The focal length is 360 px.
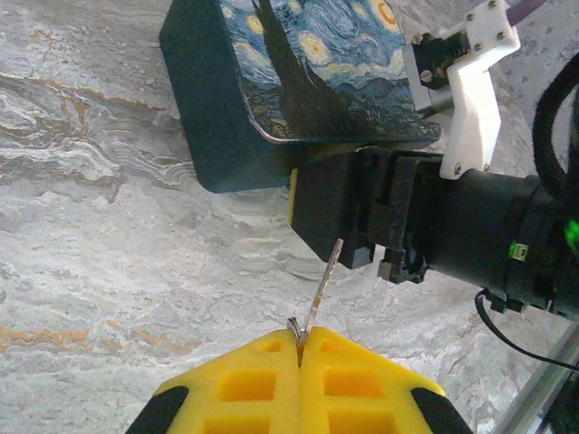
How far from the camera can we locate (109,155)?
193 millimetres

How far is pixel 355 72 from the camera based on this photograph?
0.223 m

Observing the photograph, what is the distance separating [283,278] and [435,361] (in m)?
0.161

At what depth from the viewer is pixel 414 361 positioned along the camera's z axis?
0.918 ft

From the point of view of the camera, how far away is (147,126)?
0.212 metres

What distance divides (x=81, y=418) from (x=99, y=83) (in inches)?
6.78

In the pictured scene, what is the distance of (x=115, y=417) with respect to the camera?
0.157 meters

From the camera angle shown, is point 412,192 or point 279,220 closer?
point 412,192

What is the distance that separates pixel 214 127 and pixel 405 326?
215 mm

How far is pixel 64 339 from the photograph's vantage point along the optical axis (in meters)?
0.156

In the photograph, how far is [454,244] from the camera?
0.143 metres

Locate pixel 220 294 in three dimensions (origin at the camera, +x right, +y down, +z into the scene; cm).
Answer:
(-3.9, 4.5, 20.5)

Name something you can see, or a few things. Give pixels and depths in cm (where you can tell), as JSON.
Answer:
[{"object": "key", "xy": [323, 284]}, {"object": "blue box", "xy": [299, 80], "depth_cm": 19.0}]

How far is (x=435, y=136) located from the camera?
0.851ft

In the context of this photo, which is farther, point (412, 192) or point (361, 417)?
point (412, 192)

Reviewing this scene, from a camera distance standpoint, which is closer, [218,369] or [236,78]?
[218,369]

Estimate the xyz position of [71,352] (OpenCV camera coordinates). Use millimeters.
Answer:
(-96, 60, 156)

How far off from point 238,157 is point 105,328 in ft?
0.343
